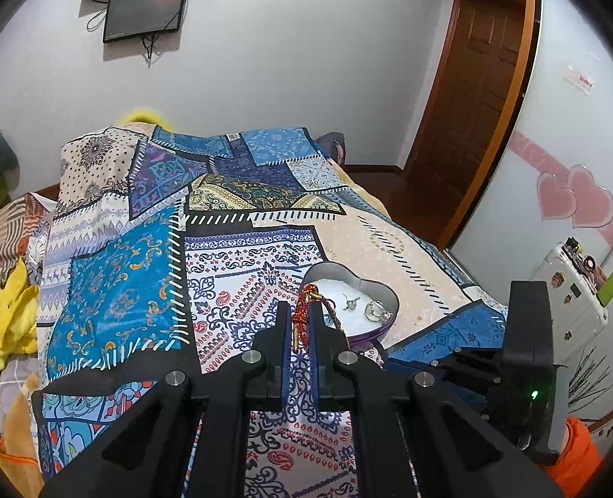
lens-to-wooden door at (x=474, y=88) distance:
1207 millimetres
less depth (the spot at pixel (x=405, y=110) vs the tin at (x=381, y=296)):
the tin at (x=381, y=296)
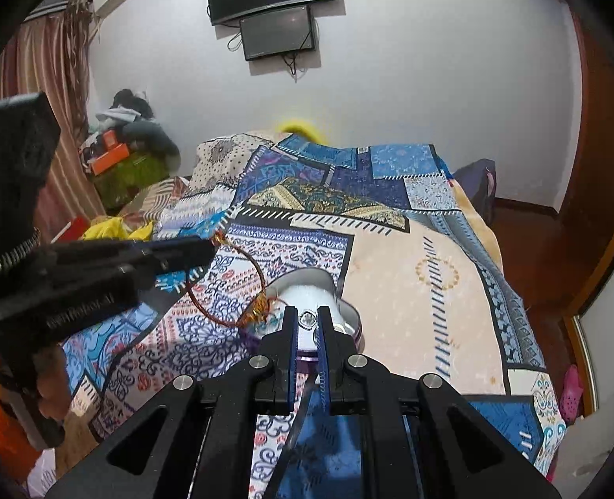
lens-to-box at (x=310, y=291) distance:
231 millimetres
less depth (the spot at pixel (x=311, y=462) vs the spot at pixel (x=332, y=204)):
the spot at pixel (x=311, y=462)
